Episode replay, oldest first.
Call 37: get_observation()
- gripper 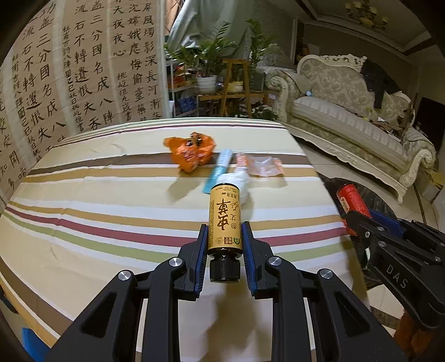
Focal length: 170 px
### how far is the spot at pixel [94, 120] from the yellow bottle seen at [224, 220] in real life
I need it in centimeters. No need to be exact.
about 97 centimeters

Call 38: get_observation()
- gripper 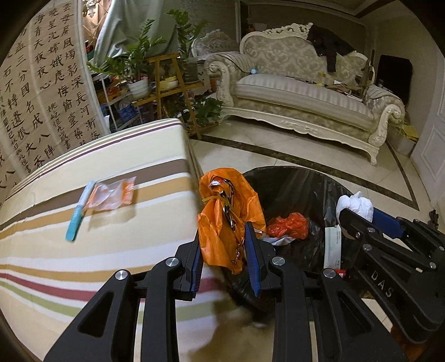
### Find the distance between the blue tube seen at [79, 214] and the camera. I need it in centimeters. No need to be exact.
about 16 centimeters

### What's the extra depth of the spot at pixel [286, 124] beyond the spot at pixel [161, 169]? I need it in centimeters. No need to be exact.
about 114 centimeters

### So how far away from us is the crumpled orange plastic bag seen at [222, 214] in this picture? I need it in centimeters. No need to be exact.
about 10 centimeters

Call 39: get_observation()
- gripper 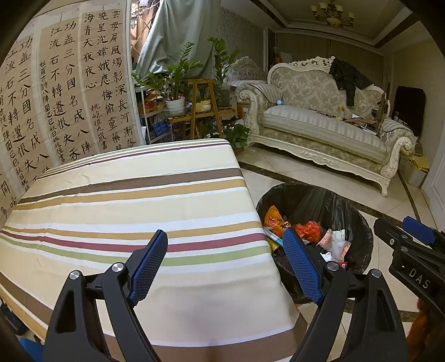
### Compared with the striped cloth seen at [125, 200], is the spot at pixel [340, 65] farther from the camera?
yes

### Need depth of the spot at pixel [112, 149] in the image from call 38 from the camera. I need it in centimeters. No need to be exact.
about 27 centimeters

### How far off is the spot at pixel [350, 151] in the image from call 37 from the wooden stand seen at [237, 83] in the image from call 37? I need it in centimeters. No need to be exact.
about 114 centimeters

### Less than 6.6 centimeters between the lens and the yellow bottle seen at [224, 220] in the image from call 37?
no

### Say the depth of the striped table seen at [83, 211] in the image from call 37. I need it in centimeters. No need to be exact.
about 18 centimeters

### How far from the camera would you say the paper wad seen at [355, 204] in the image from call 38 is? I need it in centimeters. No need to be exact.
about 12 centimeters

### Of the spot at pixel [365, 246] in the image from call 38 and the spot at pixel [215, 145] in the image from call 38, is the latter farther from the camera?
yes

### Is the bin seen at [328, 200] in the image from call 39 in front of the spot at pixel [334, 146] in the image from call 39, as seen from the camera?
yes

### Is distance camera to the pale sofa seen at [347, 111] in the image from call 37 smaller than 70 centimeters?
no

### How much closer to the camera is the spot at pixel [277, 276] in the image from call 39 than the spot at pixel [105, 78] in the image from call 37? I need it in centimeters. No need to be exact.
43 centimeters

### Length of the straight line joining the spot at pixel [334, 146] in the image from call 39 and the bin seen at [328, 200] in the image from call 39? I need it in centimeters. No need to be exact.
about 120 centimeters

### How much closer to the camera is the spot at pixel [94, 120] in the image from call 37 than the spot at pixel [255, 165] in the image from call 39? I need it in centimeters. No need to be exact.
86 centimeters

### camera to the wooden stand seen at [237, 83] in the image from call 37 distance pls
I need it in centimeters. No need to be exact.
about 111 centimeters

